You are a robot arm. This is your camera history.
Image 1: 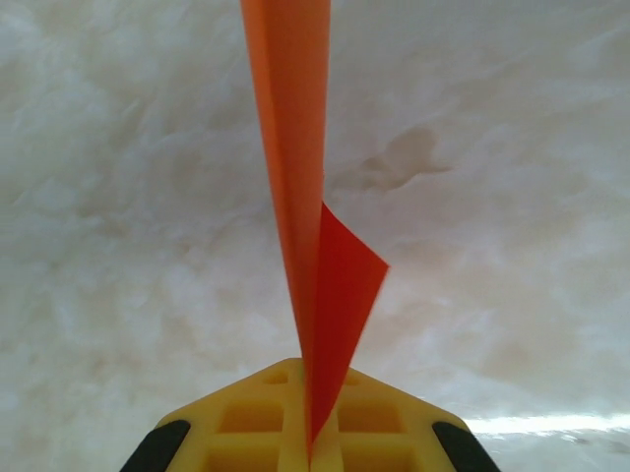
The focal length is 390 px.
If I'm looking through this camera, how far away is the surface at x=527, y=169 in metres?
approximately 0.185 metres
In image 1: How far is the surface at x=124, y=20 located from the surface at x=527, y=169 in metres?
approximately 0.278 metres
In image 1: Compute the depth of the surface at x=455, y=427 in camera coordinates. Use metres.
approximately 0.062 metres
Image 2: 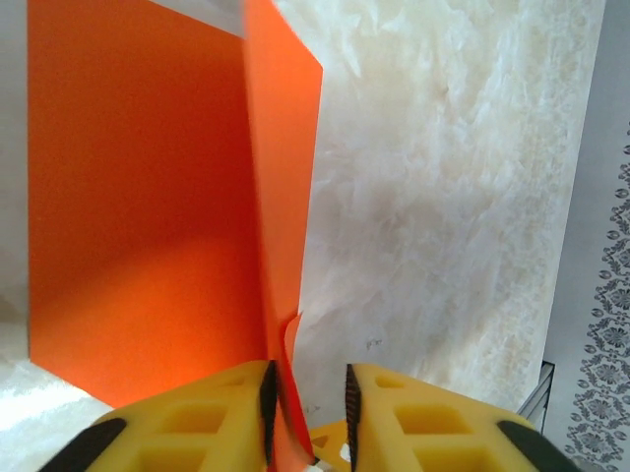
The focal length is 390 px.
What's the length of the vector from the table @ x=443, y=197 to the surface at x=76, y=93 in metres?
approximately 0.214 metres
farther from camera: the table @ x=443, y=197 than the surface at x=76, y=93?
yep
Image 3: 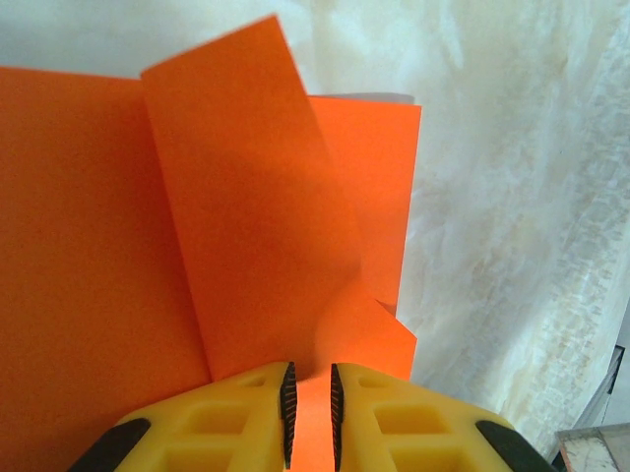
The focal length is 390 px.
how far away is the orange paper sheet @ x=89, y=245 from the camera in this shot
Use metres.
approximately 0.057 metres
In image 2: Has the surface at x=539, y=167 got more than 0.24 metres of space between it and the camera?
yep
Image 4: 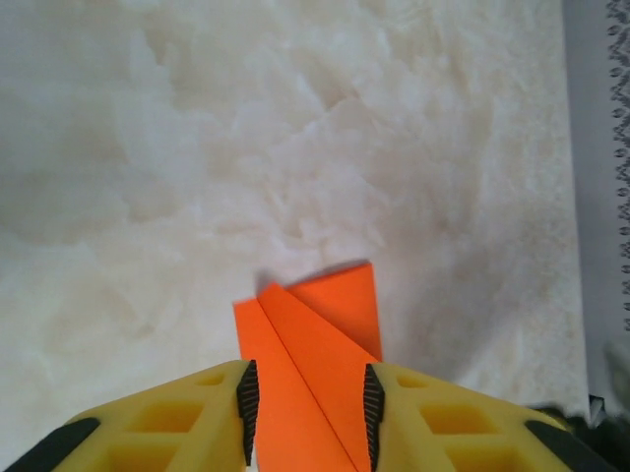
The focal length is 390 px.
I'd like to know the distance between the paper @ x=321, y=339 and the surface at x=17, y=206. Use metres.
approximately 0.134 metres
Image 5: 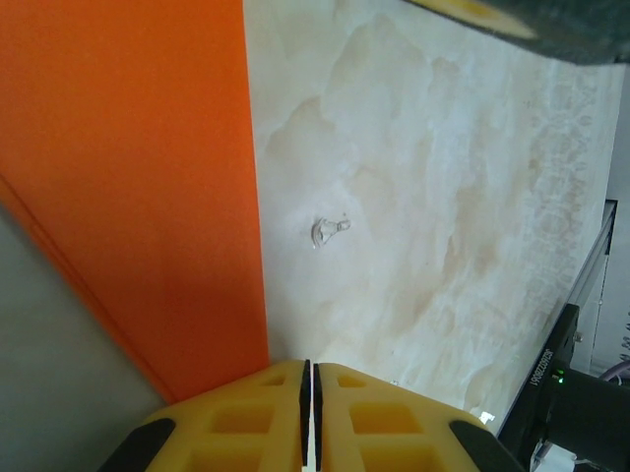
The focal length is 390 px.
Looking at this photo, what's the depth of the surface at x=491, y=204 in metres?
approximately 0.174 metres
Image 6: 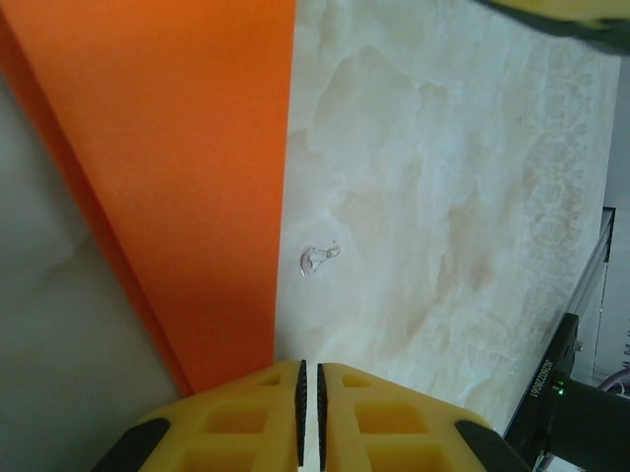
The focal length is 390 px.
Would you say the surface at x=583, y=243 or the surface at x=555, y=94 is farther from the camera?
the surface at x=583, y=243
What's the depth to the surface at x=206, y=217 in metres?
approximately 0.069 metres
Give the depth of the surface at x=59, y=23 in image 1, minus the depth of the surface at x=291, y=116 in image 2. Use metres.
0.144 metres
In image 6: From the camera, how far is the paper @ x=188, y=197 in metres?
approximately 0.066 metres
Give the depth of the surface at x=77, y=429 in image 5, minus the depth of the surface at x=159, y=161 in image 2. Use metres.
-0.055 metres
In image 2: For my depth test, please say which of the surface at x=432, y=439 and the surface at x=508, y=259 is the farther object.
the surface at x=508, y=259
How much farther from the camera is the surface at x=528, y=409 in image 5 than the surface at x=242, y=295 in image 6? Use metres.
0.209 metres
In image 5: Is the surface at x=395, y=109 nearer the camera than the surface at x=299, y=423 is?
nope
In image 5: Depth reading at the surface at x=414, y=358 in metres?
approximately 0.146 metres
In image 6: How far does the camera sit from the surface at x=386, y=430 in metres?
approximately 0.072 metres
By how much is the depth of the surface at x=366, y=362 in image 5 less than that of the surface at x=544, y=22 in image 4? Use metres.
0.364 metres
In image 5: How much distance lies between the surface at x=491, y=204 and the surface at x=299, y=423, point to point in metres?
approximately 0.146 metres
